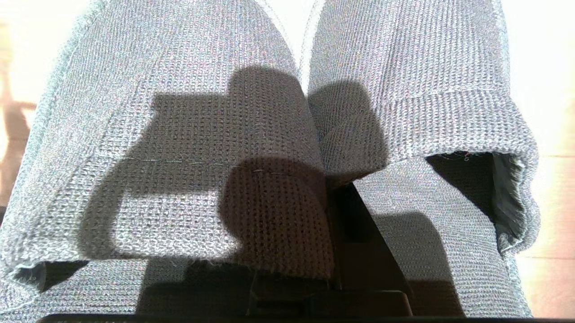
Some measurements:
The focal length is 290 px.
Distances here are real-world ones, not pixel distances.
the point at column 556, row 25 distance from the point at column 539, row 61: 65 mm
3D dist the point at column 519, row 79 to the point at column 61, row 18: 810 mm
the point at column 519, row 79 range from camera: 513 mm
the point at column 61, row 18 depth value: 493 mm
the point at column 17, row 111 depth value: 512 mm
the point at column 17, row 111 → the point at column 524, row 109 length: 910 mm
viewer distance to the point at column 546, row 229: 546 mm
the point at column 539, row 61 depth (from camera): 509 mm
